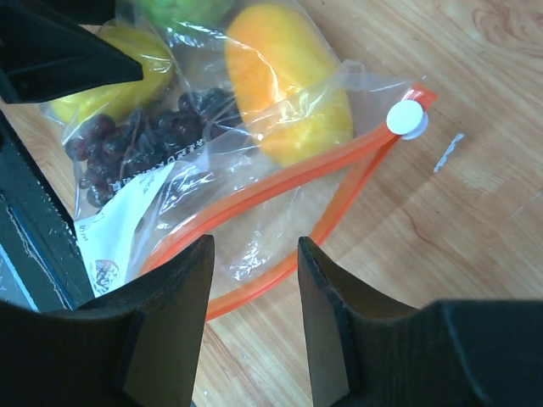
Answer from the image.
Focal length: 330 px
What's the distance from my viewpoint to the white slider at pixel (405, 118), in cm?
15 cm
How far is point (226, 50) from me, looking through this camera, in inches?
8 in
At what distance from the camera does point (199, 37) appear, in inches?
9 in
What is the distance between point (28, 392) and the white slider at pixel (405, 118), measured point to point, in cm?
15 cm
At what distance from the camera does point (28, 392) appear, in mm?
41 mm
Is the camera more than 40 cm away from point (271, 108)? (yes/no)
No
